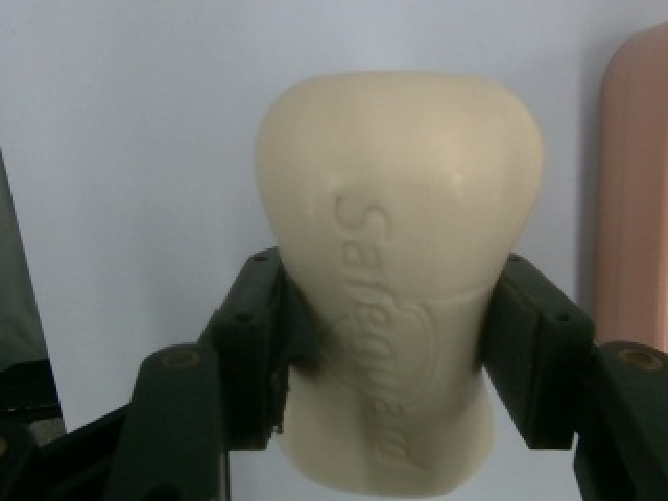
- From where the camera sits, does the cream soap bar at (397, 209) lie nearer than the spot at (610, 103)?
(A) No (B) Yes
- (B)
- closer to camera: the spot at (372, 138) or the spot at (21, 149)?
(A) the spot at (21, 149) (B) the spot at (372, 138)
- (B)
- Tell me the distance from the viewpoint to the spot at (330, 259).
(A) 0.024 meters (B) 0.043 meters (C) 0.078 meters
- (C)
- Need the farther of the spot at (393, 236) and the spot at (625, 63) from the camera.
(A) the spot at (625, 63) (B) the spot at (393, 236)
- (A)
